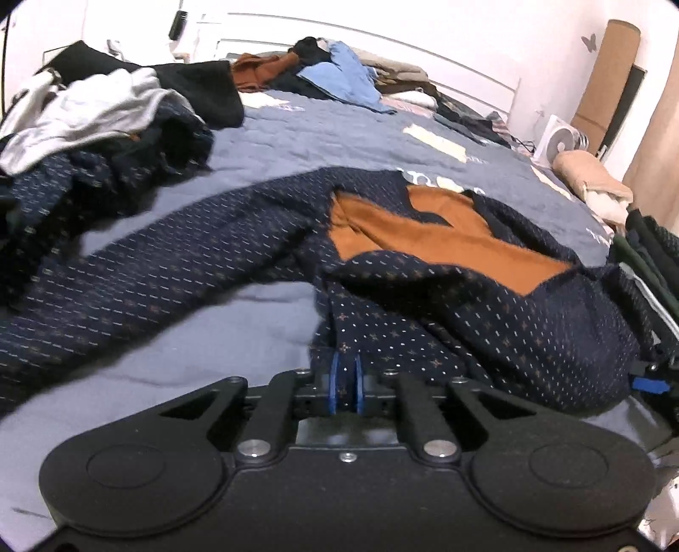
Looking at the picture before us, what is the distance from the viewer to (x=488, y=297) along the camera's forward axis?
19.6cm

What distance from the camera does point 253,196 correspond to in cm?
28.3

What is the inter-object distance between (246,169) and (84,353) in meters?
0.300

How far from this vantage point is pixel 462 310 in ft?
0.656

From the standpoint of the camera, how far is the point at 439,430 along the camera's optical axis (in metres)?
0.066

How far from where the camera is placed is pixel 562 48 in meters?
1.278

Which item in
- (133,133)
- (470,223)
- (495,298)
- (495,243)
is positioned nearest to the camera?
(495,298)

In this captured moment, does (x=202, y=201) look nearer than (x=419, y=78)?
Yes

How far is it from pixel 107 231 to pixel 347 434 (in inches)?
10.37

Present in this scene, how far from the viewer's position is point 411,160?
0.584 meters

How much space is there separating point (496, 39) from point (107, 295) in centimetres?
208.8

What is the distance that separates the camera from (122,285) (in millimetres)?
169

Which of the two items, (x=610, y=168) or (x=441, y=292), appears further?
(x=610, y=168)

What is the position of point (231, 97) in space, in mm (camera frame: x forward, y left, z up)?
(468, 208, 323)

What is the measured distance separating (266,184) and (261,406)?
0.260m

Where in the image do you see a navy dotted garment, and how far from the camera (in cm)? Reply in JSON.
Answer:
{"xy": [488, 322], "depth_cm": 19.4}

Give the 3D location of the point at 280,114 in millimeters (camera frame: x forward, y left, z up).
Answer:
(635, 154, 374)

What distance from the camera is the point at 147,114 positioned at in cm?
25.2

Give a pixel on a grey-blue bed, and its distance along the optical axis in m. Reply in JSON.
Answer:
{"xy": [322, 140], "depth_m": 0.536}
